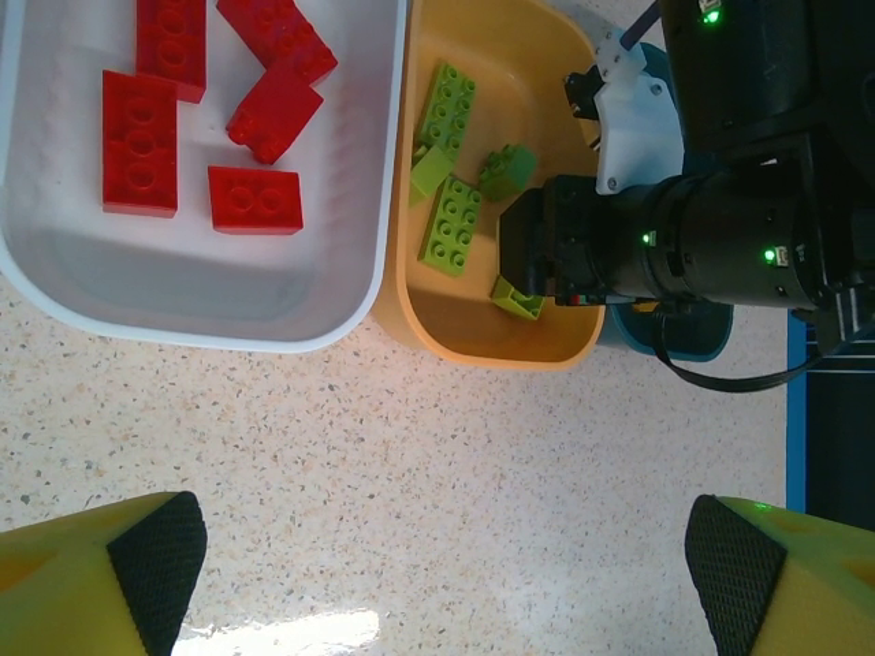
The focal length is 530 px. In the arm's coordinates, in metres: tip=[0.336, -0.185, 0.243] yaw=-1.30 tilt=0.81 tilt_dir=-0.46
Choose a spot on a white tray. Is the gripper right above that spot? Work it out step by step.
White tray: pixel (174, 280)
Going straight down, the gripper lands at: (198, 424)
Gap right in the picture ≈ -0.015 m
Gap up in the picture ≈ 0.076 m
Picture right, in the arm's axes = (cos(yaw), sin(yaw)) = (cos(-1.30), sin(-1.30)) = (0.267, -0.964)
Picture up, in the arm's axes = (-sin(yaw), cos(yaw)) = (0.964, 0.267)
Move = gap right × picture right + gap up × picture up = -0.015 × (0.267, -0.964) + 0.076 × (0.964, 0.267) = (0.069, 0.035) m
Target = tip + move = (0.336, -0.185) + (0.069, 0.035) = (0.405, -0.150) m
Distance to move = √(0.069² + 0.035²) = 0.077 m
Lined up (within 0.02 m)? 0.077 ≥ 0.02, so no
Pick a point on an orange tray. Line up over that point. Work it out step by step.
Orange tray: pixel (517, 48)
Going straight down, the gripper lands at: (198, 424)
Gap right in the picture ≈ 0.199 m
Gap up in the picture ≈ 0.268 m
Picture right, in the arm's axes = (cos(yaw), sin(yaw)) = (cos(-1.30), sin(-1.30)) = (0.267, -0.964)
Picture up, in the arm's axes = (-sin(yaw), cos(yaw)) = (0.964, 0.267)
Move = gap right × picture right + gap up × picture up = 0.199 × (0.267, -0.964) + 0.268 × (0.964, 0.267) = (0.311, -0.120) m
Target = tip + move = (0.336, -0.185) + (0.311, -0.120) = (0.647, -0.305) m
Distance to move = √(0.311² + (-0.120)²) = 0.333 m
Lined up before the move (within 0.02 m)? 0.333 ≥ 0.02, so no
